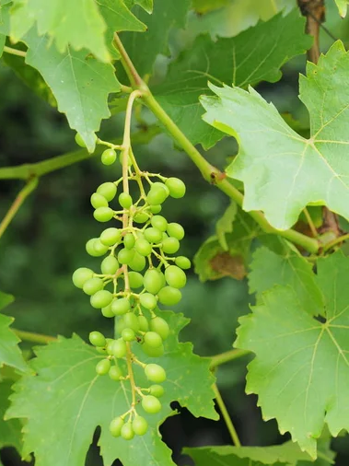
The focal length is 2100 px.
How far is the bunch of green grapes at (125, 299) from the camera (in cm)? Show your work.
Opposite edges: (167, 178), (112, 435)
Physical size ≈ 13.5 cm
Size in pixels = √((167 - 112)² + (435 - 178)²) = 263 px
Distance = focal length · physical size / size in pixels = 2100 · 13.5 / 263 = 107.8 cm
